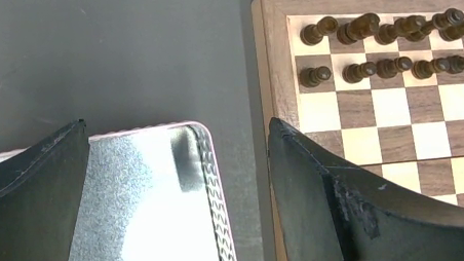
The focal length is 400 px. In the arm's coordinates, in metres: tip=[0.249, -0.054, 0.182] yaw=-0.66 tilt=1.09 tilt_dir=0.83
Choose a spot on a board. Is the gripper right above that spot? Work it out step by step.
Board: pixel (422, 134)
Going straight down, the gripper lands at: (146, 148)
Offset right in the image ≈ 0.219 m
Offset up in the image ≈ 0.011 m
Image right, in the arm's axes = (cos(yaw), sin(yaw)) = (cos(-0.66), sin(-0.66)) = (0.790, -0.613)
Image up, in the arm's axes = (-sin(yaw), cos(yaw)) = (0.613, 0.790)
Move = offset right × image right + offset up × image up = 0.219 × (0.790, -0.613) + 0.011 × (0.613, 0.790) = (0.180, -0.126) m
New position = tip + move = (0.249, -0.054) + (0.180, -0.126) = (0.429, -0.180) m
Length of the move = √(0.180² + (-0.126)²) = 0.220 m
Lined up (within 0.02 m)? 0.220 ≥ 0.02, so no
